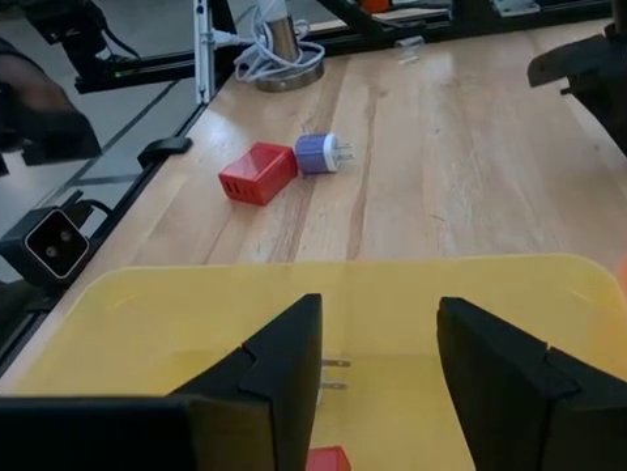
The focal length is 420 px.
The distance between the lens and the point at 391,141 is 403 mm.
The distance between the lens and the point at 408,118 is 428 mm.
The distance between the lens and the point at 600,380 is 60 mm.
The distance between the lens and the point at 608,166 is 309 mm.
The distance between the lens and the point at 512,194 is 309 mm.
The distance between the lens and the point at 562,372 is 62 mm.
